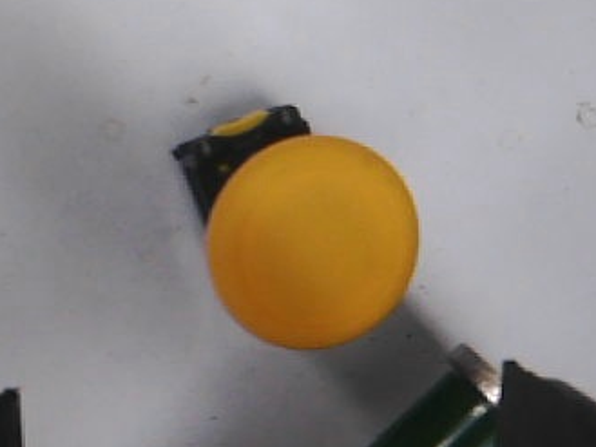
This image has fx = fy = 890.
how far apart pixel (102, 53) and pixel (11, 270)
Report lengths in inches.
I'd say 2.3 inches.
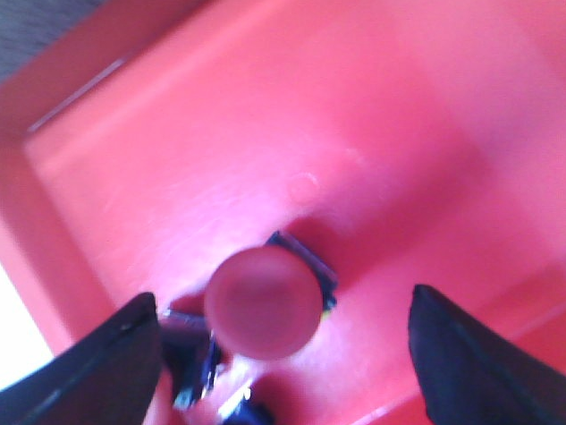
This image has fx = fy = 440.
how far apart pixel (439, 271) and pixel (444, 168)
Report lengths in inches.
I'd say 1.9 inches.
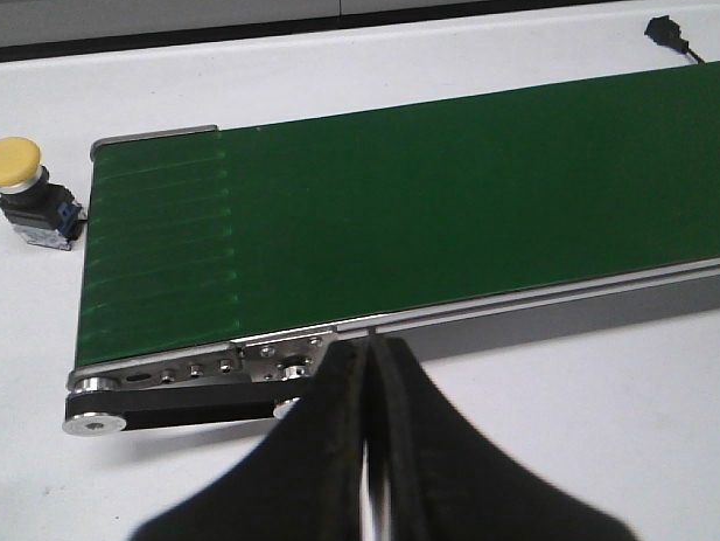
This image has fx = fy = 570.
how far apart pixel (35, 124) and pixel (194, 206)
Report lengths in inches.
I'd say 8.9 inches.
